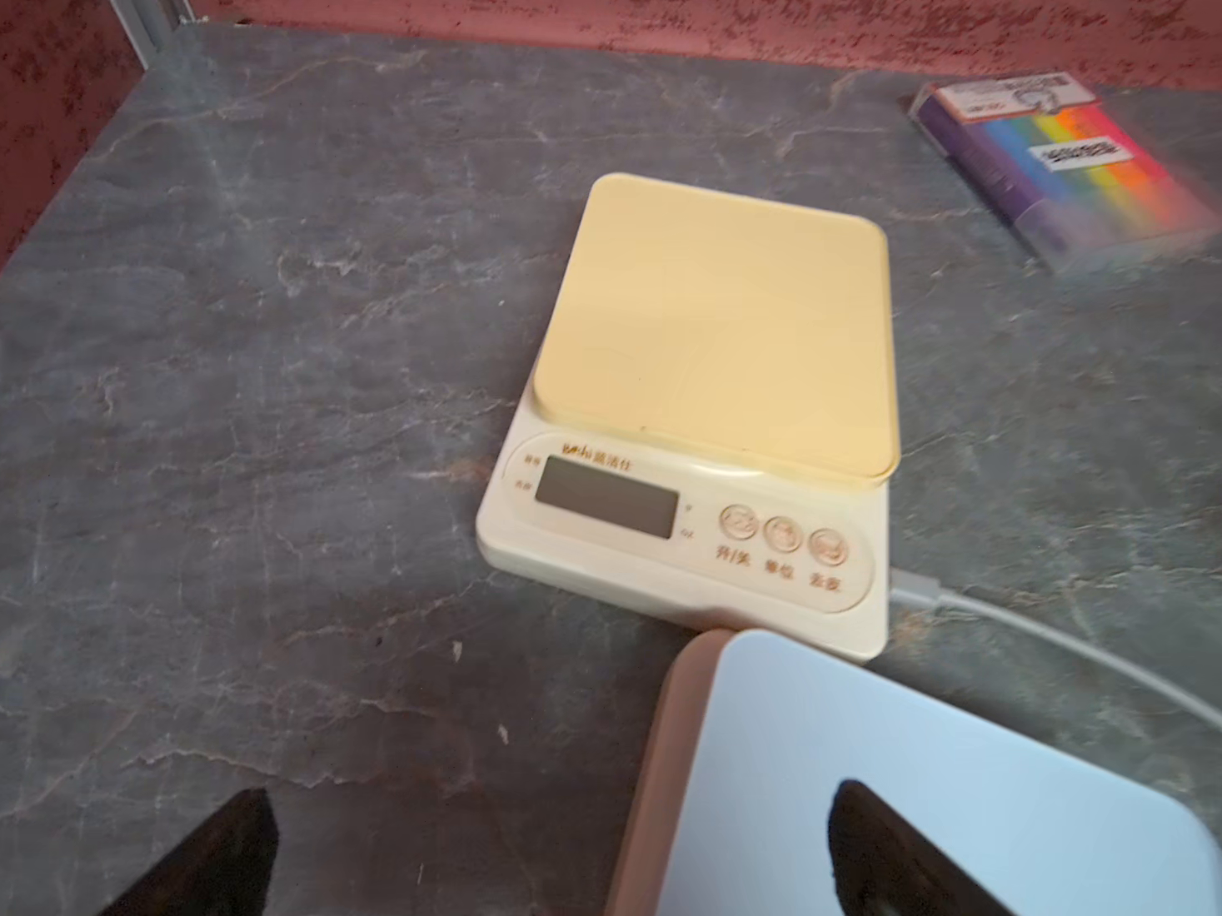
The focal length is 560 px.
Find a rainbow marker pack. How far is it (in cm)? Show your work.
Pixel: (1070, 173)
Endpoints: (956, 82), (1162, 257)
Span in the image = sqrt((1162 - 956)^2 + (257 - 82)^2) = 270 px
True span ≈ 13.7 cm
Distance from the camera = focal length * true span / span in the image = 560 * 13.7 / 270 = 28.4 cm
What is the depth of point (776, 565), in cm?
18.4
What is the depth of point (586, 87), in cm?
34.3
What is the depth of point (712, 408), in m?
0.194
